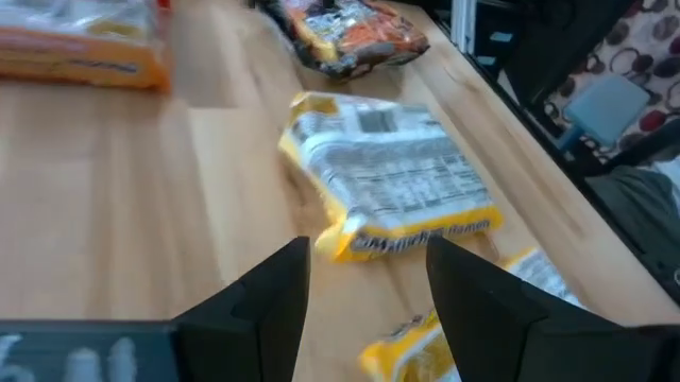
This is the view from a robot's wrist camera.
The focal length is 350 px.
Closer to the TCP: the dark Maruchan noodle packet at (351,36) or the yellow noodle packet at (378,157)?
The yellow noodle packet.
